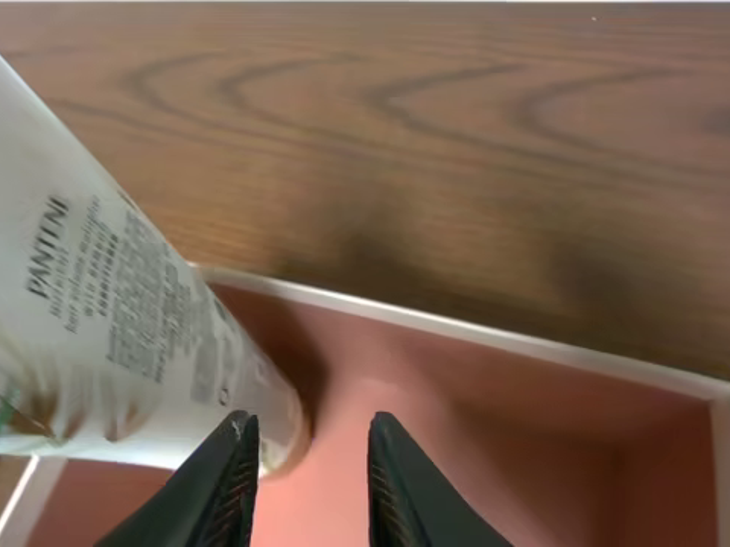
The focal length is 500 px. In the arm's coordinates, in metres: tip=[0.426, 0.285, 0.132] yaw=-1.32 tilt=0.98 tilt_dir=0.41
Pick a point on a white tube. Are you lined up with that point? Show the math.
White tube: pixel (32, 336)
Where the gripper would land if lowered straight down: (380, 512)
Gap right in the image: about -0.040 m
Gap up in the image: about 0.014 m
Image right, in the arm's axes = (cos(yaw), sin(yaw)) = (cos(-1.32), sin(-1.32)) = (0.248, -0.969)
Image up, in the arm's axes = (-sin(yaw), cos(yaw)) = (0.969, 0.248)
Move = gap right * image right + gap up * image up = -0.040 * (0.248, -0.969) + 0.014 * (0.969, 0.248) = (0.004, 0.042) m
New position = tip + move = (0.426, 0.285) + (0.004, 0.042) = (0.430, 0.327) m
Length of the move = sqrt(0.004^2 + 0.042^2) = 0.042 m
Lined up (within 0.02 m)? 0.042 >= 0.02, so no
